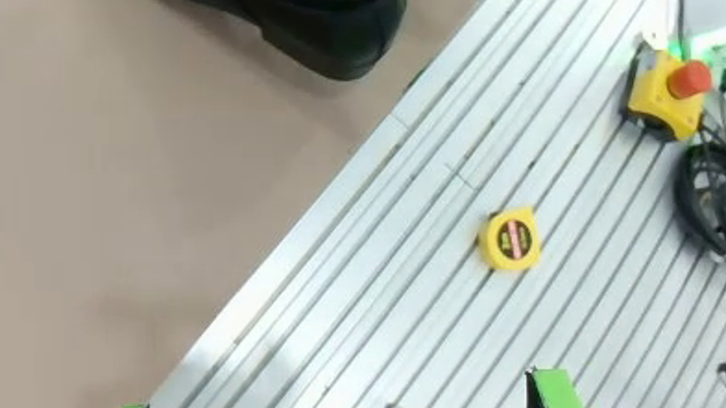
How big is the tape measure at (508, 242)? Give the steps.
Physical size ≈ 5.5 cm
Endpoints: (503, 213), (514, 270)
Size in the image = √((514 − 503)² + (270 − 213)²) = 58 px
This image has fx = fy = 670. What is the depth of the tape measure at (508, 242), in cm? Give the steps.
Depth = focal length × physical size ÷ size in the image = 670 × 5.5 ÷ 58 = 63.5 cm
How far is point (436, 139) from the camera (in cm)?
65.2
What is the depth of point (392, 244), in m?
0.629
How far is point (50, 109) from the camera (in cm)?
42.8
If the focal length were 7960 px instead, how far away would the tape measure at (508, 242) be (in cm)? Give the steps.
Depth = focal length × physical size ÷ size in the image = 7960 × 5.5 ÷ 58 = 754.8 cm
